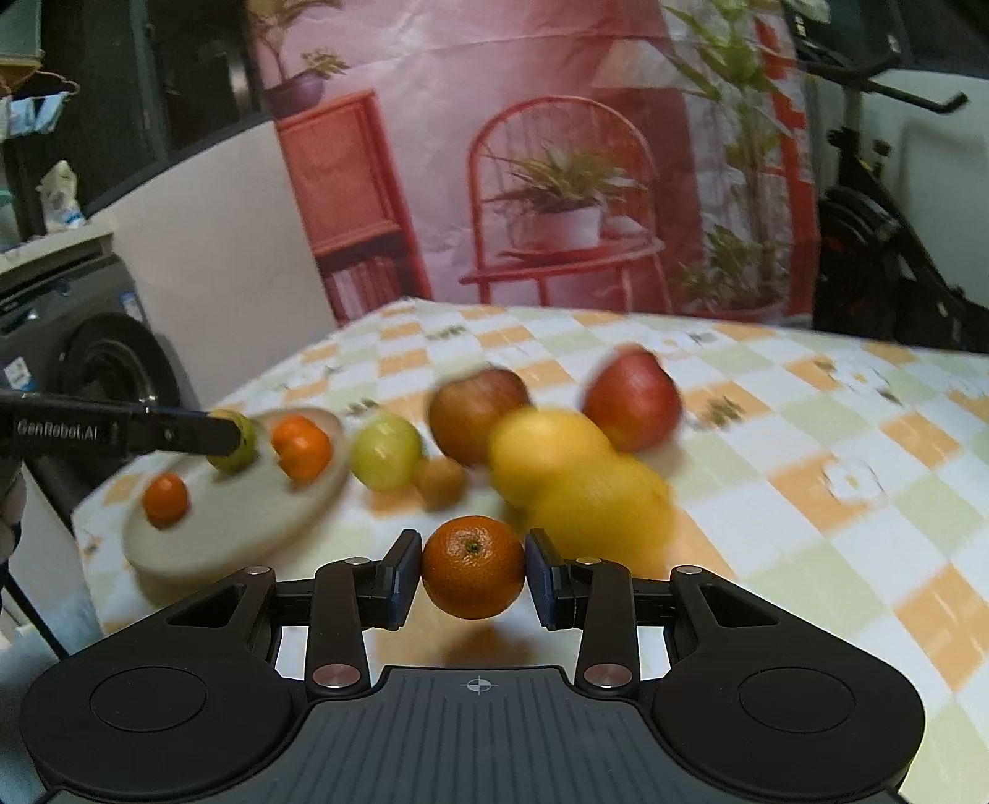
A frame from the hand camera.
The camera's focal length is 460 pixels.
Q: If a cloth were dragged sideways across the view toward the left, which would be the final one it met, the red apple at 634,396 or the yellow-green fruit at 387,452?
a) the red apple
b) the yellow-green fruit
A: b
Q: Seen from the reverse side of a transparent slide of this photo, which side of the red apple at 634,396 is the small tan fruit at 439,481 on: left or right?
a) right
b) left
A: a
